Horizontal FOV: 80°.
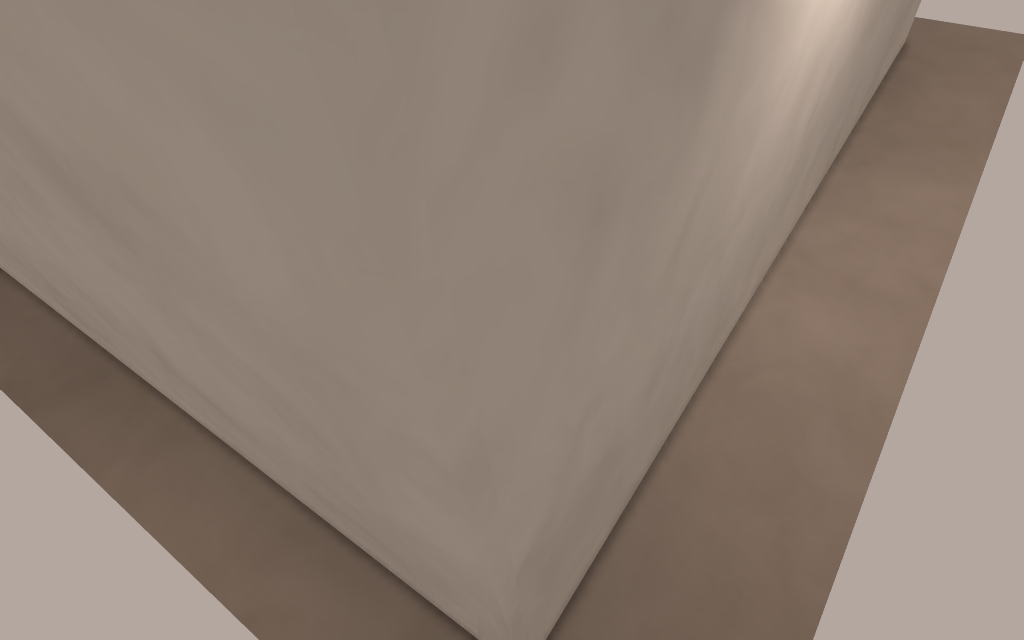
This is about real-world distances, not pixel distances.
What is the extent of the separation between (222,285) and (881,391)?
6.823ft

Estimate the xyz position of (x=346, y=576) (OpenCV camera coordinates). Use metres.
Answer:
(-0.492, 0.763, 1.820)

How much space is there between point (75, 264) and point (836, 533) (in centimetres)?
212.6

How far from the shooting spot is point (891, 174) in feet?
9.148

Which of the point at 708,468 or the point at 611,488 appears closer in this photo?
the point at 611,488

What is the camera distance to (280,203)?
0.514 m

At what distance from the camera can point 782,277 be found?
243.9 centimetres

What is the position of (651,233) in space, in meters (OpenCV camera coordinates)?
(0.232, -0.144, 1.016)

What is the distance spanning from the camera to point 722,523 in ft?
5.977

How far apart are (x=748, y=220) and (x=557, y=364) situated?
104.8 centimetres

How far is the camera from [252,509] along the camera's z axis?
1989mm

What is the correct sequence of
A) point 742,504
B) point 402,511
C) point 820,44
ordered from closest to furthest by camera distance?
point 402,511
point 820,44
point 742,504

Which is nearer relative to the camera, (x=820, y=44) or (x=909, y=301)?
(x=820, y=44)

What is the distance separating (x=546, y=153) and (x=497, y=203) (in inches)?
3.38

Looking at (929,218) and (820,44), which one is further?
(929,218)

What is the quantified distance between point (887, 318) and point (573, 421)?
1.756 meters

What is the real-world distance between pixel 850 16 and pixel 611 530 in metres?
1.646

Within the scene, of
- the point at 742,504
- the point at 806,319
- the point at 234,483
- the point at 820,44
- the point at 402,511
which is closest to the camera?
the point at 402,511

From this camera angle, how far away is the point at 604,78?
2.175 feet

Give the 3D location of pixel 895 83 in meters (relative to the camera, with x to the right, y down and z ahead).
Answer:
(2.050, -1.264, 3.270)

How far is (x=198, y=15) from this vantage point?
0.393 m

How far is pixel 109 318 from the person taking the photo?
1737mm

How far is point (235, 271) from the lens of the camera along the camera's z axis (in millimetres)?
719
